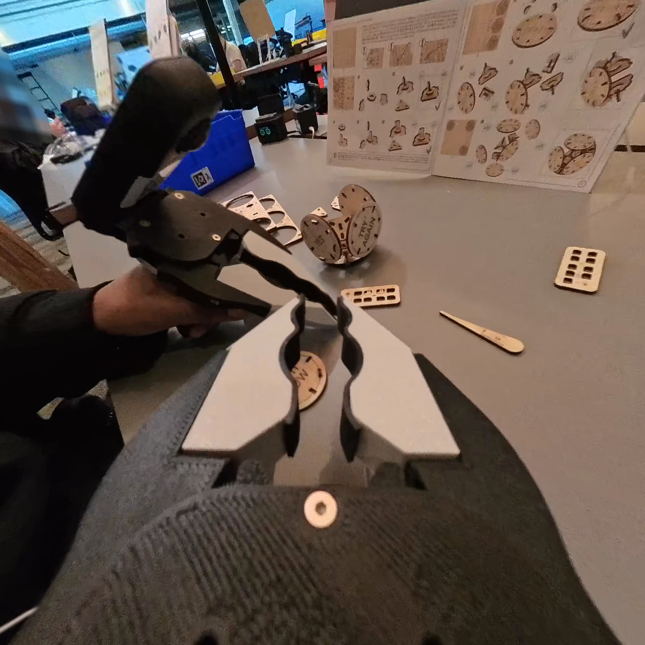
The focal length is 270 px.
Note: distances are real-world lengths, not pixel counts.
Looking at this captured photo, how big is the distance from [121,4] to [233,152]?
679.5 cm

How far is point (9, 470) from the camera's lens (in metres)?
0.18

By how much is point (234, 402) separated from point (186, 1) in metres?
6.90

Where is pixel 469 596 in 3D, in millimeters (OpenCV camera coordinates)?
(22, 41, 40)

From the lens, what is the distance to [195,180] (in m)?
0.54

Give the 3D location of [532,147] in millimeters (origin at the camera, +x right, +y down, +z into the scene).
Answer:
(234, -194, 301)

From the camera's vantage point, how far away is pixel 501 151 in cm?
32.1

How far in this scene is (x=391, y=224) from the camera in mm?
327

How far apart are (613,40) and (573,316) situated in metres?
0.26

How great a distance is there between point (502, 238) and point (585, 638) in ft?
0.97

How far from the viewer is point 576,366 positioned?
0.17 metres

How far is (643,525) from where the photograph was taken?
0.386ft

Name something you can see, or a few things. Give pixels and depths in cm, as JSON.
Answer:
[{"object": "tapered wooden stick", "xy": [483, 333], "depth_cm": 19.5}, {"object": "cut-out wooden sheet", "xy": [265, 216], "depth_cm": 40.4}, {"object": "blue bin", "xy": [216, 153], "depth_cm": 54.5}, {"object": "upright instruction sheet", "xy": [481, 94], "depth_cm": 31.2}]

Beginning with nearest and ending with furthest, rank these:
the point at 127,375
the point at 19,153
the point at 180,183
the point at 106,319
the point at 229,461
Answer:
the point at 229,461, the point at 106,319, the point at 127,375, the point at 180,183, the point at 19,153

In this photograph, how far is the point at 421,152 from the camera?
0.38 metres

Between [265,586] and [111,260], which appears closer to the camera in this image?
[265,586]

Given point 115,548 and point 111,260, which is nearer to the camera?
point 115,548

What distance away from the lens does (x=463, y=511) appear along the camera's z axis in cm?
5.0
